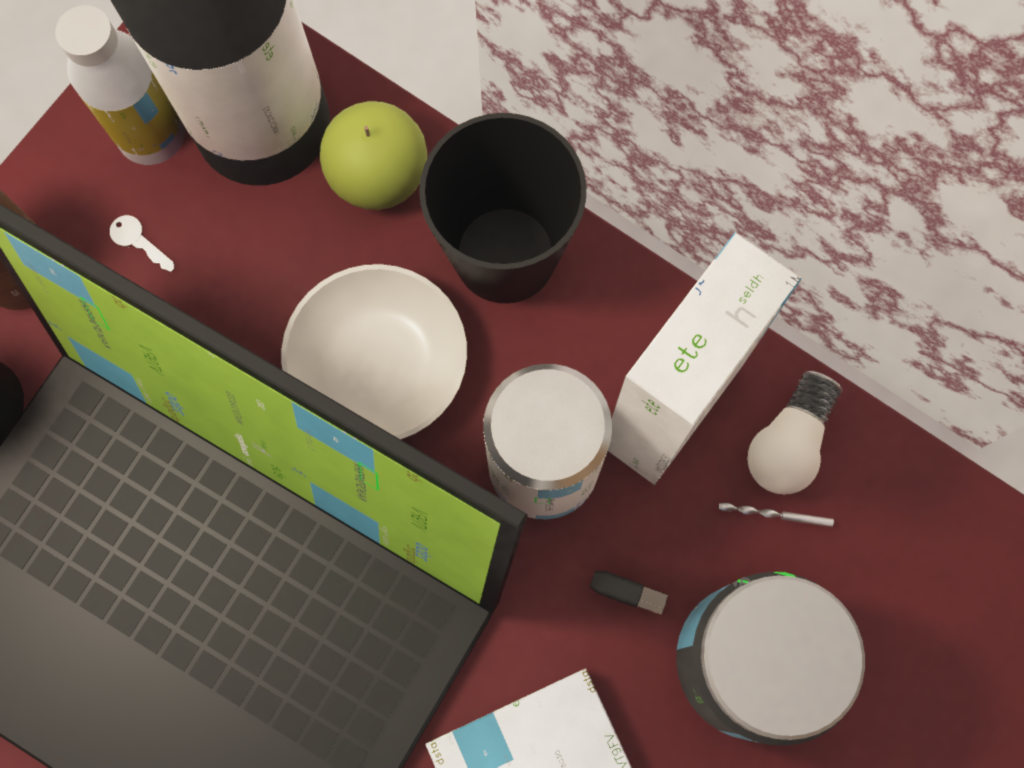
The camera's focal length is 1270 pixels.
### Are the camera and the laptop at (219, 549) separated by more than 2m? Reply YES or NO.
NO

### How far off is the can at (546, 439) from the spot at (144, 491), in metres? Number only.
0.260

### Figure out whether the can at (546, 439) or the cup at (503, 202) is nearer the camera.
can

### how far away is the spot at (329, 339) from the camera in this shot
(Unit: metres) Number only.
0.778

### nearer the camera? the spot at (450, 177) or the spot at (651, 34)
spot at (450, 177)

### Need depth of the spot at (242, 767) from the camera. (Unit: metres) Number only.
0.713

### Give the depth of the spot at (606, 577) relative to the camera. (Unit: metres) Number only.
0.735

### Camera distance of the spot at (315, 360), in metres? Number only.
0.772

